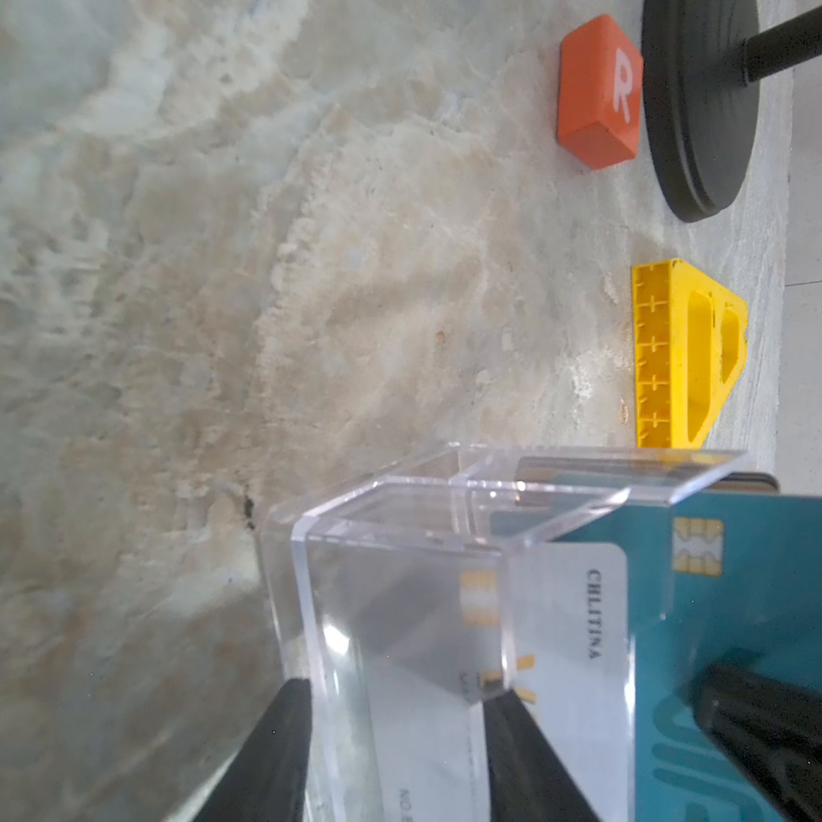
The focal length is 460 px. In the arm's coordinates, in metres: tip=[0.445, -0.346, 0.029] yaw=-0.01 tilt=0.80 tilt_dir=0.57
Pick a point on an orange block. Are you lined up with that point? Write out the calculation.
Orange block: pixel (599, 107)
Where the gripper would land, going straight down: (368, 685)
Gap right in the image ≈ 0.109 m
Gap up in the image ≈ 0.155 m
Image right, in the arm's axes = (cos(yaw), sin(yaw)) = (cos(-0.01), sin(-0.01)) = (1.000, -0.010)
Image up, in the arm's axes = (-sin(yaw), cos(yaw)) = (0.010, 1.000)
Move = gap right × image right + gap up × image up = 0.109 × (1.000, -0.010) + 0.155 × (0.010, 1.000) = (0.111, 0.154) m
Target = tip + move = (0.445, -0.346) + (0.111, 0.154) = (0.556, -0.192) m
Distance to move = √(0.111² + 0.154²) = 0.190 m
Lined up (within 0.02 m)? 0.190 ≥ 0.02, so no
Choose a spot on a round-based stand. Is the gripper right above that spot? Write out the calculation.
Round-based stand: pixel (699, 98)
Where the gripper would land, going straight down: (368, 685)
Gap right in the image ≈ 0.214 m
Gap up in the image ≈ 0.198 m
Image right, in the arm's axes = (cos(yaw), sin(yaw)) = (cos(-0.01), sin(-0.01)) = (1.000, -0.010)
Image up, in the arm's axes = (-sin(yaw), cos(yaw)) = (0.010, 1.000)
Move = gap right × image right + gap up × image up = 0.214 × (1.000, -0.010) + 0.198 × (0.010, 1.000) = (0.216, 0.196) m
Target = tip + move = (0.445, -0.346) + (0.216, 0.196) = (0.661, -0.150) m
Distance to move = √(0.216² + 0.196²) = 0.292 m
Lined up (within 0.02 m)? 0.292 ≥ 0.02, so no
